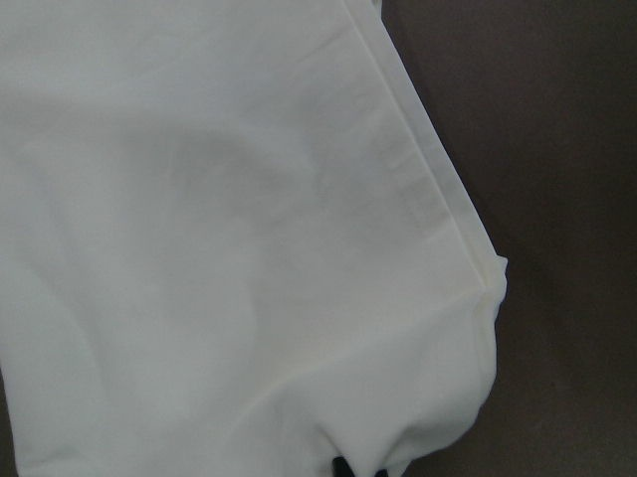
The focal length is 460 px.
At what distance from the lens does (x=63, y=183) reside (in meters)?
0.311

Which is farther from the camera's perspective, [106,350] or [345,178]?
[106,350]

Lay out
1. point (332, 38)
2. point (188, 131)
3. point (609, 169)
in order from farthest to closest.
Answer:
1. point (188, 131)
2. point (332, 38)
3. point (609, 169)

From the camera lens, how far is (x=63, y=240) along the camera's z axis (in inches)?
12.29

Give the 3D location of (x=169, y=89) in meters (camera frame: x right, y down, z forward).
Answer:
(-0.094, -0.093, 0.289)

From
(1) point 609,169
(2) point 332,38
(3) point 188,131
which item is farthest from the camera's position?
(3) point 188,131

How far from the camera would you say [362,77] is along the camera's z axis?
0.261 m

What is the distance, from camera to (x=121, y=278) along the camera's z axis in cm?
30.0

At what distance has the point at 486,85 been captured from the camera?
25.0 centimetres

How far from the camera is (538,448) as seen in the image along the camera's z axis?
9.57 inches

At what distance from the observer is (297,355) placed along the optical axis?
26.9 centimetres

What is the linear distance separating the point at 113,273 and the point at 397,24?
233 millimetres

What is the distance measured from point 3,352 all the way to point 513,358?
343 millimetres

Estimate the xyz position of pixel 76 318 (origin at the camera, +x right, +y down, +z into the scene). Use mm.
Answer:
(-164, 55, 310)

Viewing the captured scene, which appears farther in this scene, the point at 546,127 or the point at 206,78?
the point at 206,78

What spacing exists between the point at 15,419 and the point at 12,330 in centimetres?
6.4

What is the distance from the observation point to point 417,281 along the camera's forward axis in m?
0.256

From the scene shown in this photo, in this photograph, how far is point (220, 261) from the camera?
0.285 m

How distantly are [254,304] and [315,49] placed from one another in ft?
0.509

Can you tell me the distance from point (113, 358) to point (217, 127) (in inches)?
6.46

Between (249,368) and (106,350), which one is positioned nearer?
(249,368)

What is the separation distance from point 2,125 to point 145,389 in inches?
8.39

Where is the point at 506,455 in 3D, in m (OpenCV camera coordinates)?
(0.100, 0.118, 0.247)
